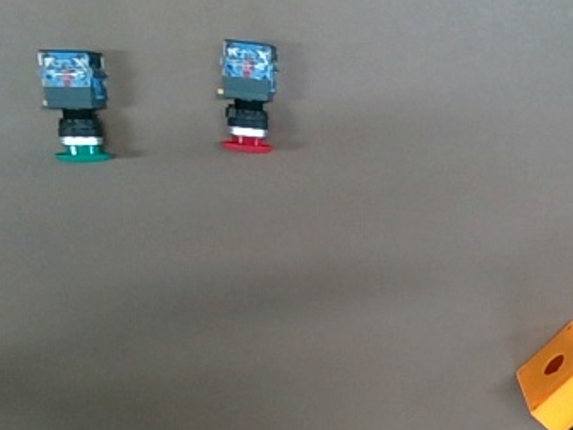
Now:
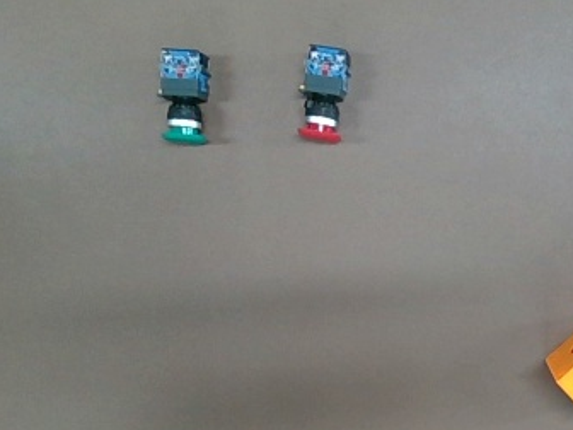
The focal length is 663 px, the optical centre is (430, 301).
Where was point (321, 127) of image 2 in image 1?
[247, 140]
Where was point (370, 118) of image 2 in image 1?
[307, 119]
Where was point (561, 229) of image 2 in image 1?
[530, 236]
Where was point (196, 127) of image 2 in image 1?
[97, 143]
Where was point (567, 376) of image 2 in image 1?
[541, 406]
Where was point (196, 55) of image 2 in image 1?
[85, 56]
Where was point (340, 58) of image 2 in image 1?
[264, 55]
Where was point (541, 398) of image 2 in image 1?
[514, 412]
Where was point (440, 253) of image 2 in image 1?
[397, 268]
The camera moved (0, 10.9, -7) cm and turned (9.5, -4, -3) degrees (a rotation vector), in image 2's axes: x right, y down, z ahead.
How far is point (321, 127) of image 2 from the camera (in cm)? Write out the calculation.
In image 1: (247, 140)
Lens distortion: small
With the camera's turn undone = (247, 140) rotated by (-9.5, 4, 3) degrees = (306, 247)
Shift in y = 247 - 127 = 120 px
Pixels from centre = 247 - 301 = -54 px
Depth = (focal length * move down - pixels from centre * move ahead) / shift = (663 * 10.9 - (-54) * (-7)) / 120 = (7226.7 - 378) / 120 = 6848.7 / 120 = 57.1 cm
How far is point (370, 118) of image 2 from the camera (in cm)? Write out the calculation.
In image 1: (307, 119)
Lens distortion: small
With the camera's turn undone = (307, 119) rotated by (-9.5, 4, 3) degrees = (364, 230)
Shift in y = 230 - 118 = 112 px
Pixels from centre = 230 - 301 = -71 px
Depth = (focal length * move down - pixels from centre * move ahead) / shift = (663 * 10.9 - (-71) * (-7)) / 112 = (7226.7 - 497) / 112 = 6729.7 / 112 = 60.1 cm
